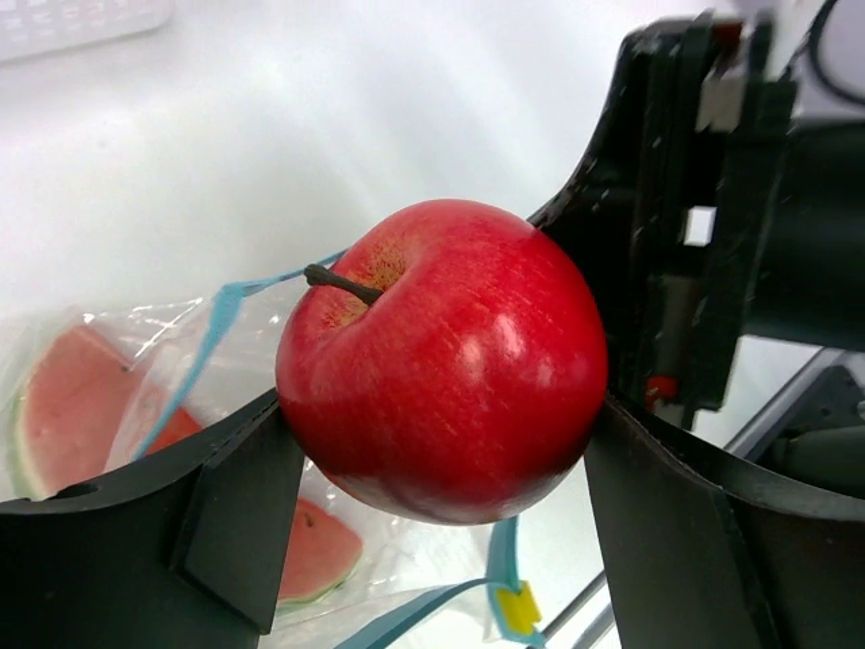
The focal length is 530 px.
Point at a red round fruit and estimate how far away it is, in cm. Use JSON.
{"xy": [446, 399], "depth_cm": 9.6}
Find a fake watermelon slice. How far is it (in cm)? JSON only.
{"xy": [326, 548], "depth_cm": 22.8}
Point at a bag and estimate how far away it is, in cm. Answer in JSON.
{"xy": [187, 361], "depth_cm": 22.9}
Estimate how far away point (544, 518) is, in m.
0.274
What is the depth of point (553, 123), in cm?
34.8
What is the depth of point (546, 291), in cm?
10.6
